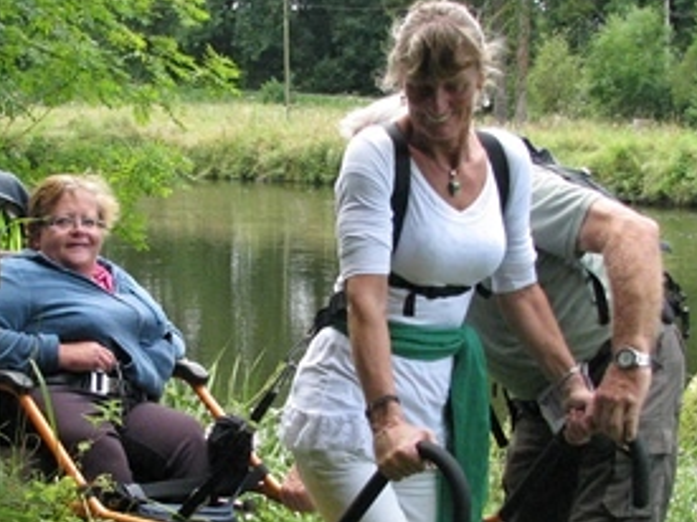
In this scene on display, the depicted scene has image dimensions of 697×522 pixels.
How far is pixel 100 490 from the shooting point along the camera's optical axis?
4480 millimetres

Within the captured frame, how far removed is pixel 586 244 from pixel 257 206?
89.4 feet

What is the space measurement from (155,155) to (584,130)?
29524 mm

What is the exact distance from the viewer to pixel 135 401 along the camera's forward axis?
5.14m

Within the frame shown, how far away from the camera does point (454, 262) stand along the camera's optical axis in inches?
142

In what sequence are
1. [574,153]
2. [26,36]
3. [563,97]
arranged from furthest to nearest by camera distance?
[563,97] > [574,153] > [26,36]

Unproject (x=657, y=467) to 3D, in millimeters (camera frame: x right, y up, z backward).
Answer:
(755, -505, -4042)

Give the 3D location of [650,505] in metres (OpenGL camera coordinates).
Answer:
(0.73, -0.59, -3.98)

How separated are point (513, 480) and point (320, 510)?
0.77 meters

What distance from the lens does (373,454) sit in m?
3.58

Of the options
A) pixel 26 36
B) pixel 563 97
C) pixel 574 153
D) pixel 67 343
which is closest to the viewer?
pixel 67 343

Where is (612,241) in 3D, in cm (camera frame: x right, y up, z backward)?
(62, 4, -391)

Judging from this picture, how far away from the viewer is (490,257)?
367cm

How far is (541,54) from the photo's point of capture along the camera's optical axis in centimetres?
5181

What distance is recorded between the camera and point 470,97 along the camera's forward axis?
11.9 feet

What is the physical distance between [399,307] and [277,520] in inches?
127

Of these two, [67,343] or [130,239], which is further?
[130,239]

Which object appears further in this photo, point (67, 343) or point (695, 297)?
point (695, 297)

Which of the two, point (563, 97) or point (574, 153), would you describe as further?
point (563, 97)

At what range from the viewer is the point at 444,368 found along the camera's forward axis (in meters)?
3.73

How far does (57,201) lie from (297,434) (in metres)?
1.87

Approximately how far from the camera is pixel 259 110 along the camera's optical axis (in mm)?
46754

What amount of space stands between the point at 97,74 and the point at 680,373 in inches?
299
